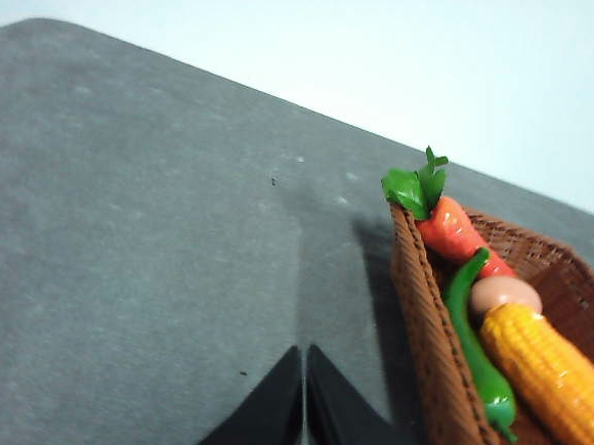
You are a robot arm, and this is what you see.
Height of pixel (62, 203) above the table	0.0 centimetres
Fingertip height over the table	12.5 centimetres
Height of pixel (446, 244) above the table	5.3 centimetres
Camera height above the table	21.2 centimetres
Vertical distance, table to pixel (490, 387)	4.8 centimetres
